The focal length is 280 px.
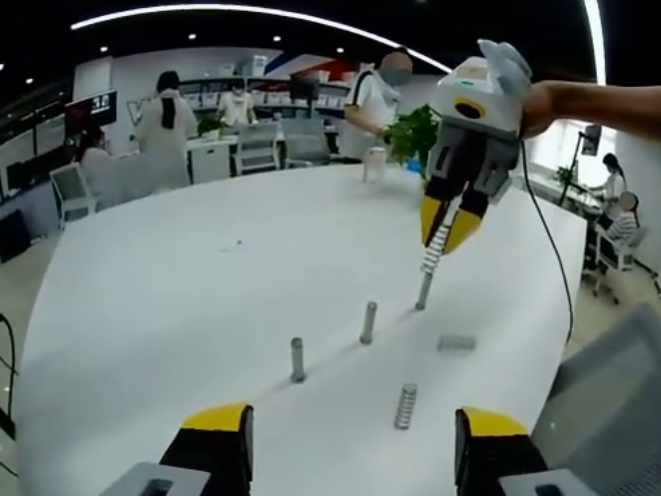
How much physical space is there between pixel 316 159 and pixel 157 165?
4.693ft

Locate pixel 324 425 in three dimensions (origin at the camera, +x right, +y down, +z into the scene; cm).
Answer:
(-0.9, 16.6, 22.9)

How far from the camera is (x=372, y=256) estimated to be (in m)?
0.54

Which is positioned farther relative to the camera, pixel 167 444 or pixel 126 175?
pixel 126 175

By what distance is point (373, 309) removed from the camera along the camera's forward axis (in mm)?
312

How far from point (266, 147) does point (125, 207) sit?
2.42 m

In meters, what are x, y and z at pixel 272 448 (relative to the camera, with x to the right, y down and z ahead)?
(-0.057, 0.176, 0.203)

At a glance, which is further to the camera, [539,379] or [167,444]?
[539,379]

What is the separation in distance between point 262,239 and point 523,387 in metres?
0.53

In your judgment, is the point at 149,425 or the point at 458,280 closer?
the point at 149,425

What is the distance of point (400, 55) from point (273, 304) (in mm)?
1727

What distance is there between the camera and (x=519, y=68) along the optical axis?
0.15m

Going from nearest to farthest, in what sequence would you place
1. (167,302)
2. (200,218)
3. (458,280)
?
(167,302)
(458,280)
(200,218)

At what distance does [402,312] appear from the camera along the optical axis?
392mm

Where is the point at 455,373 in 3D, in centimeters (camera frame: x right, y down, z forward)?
(14.7, 14.7, 28.7)

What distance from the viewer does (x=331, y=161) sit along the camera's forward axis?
2403 millimetres

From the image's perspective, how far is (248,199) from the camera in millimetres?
836

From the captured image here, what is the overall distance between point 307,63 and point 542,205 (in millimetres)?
5909

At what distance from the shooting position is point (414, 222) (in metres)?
0.73

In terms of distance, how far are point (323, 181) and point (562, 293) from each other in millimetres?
901

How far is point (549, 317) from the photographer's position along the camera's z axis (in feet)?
1.26

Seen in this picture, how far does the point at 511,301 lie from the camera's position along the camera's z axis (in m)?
0.42

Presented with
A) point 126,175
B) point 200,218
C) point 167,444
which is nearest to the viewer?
point 167,444
